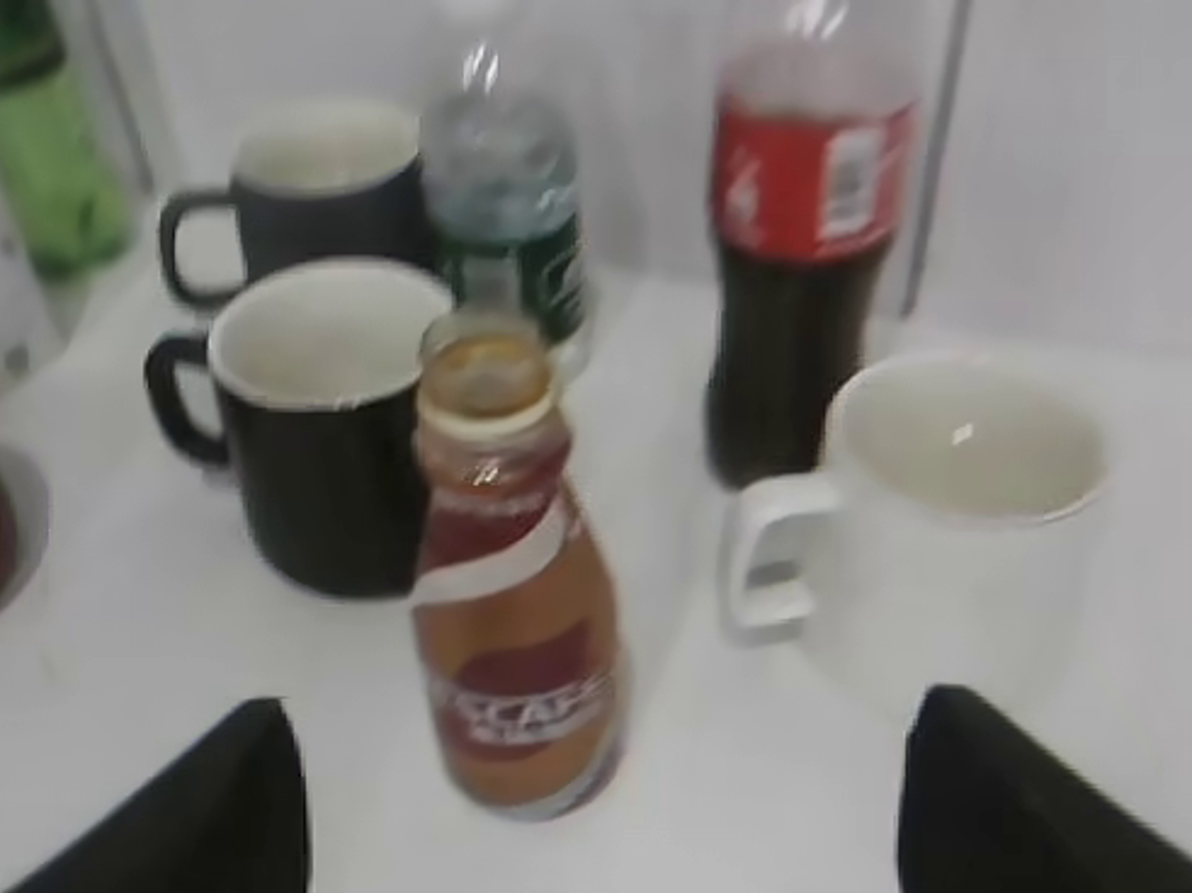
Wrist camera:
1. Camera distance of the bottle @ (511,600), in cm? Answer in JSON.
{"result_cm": 25.0}
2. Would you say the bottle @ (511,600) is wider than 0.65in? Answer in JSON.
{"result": true}
